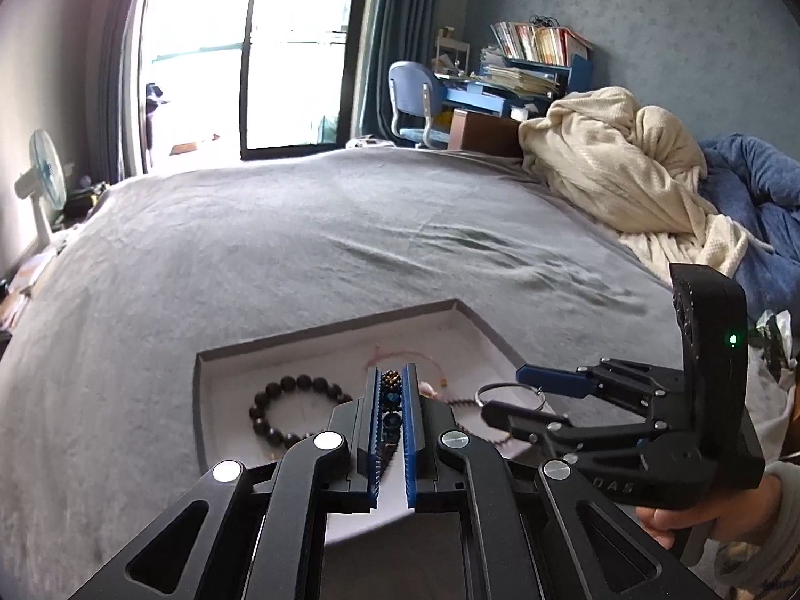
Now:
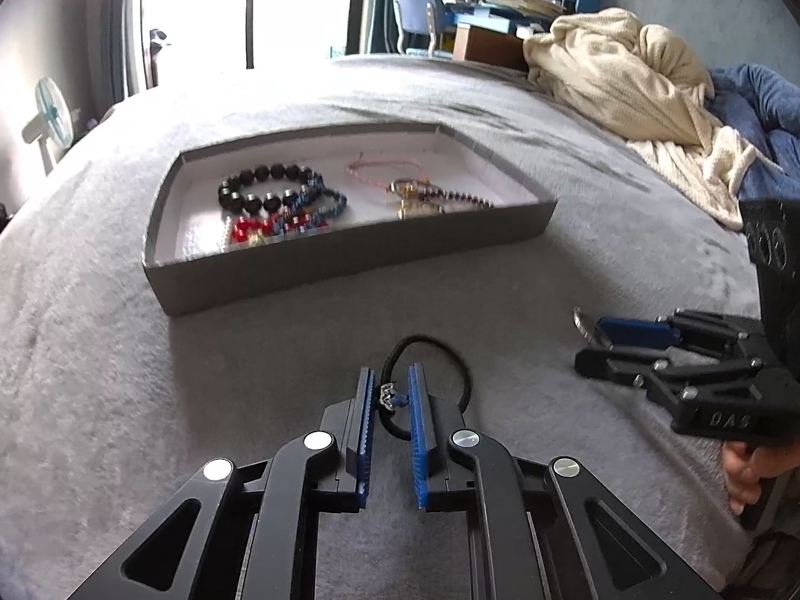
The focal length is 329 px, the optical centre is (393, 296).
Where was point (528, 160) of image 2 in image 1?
[537, 322]
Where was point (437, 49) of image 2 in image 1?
[432, 129]
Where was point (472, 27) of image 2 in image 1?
[468, 113]
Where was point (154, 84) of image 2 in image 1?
[148, 145]
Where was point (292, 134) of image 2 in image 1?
[312, 331]
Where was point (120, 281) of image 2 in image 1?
hidden
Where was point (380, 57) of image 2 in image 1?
[378, 152]
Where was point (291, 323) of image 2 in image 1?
[357, 574]
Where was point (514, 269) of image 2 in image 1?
hidden
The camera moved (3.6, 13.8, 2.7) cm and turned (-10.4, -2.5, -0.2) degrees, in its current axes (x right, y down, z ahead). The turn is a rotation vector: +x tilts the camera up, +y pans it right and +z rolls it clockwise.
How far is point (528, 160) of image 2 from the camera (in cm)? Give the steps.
Match in image 1: (537, 322)
Lens distortion: too large to triangulate
Depth: about 37.7 cm
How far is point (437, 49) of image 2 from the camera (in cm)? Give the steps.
Match in image 1: (432, 129)
Lens distortion: too large to triangulate
Depth: about 113.8 cm
